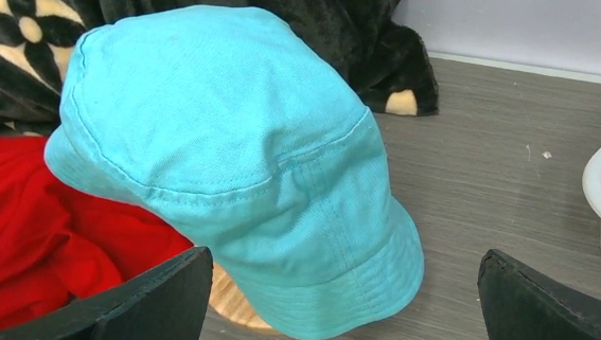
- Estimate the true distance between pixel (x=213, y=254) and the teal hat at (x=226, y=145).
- roughly 0.065 m
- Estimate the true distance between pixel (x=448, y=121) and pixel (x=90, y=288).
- roughly 0.371 m
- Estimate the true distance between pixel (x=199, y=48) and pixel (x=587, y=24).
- roughly 0.405 m
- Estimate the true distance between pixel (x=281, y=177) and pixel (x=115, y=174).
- roughly 0.075 m
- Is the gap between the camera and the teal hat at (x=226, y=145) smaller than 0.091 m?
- no
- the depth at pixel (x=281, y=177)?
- 0.220 m, roughly.
